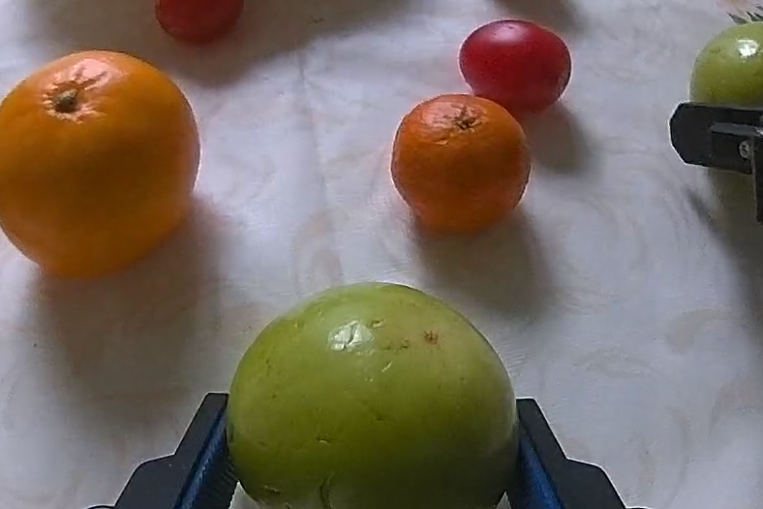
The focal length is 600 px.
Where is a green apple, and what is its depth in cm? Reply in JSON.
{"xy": [368, 409], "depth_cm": 8.4}
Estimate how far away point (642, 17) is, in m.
0.215
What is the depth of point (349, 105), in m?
0.182
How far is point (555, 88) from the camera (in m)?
0.170
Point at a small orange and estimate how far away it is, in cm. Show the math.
Position in the image: (460, 151)
Opposite edges: (391, 163), (530, 163)
Span in pixels = 530 - 391 = 139 px
Physical span ≈ 3.5 cm
Depth = focal length × physical span / span in pixels = 600 × 3.5 / 139 = 15.1 cm
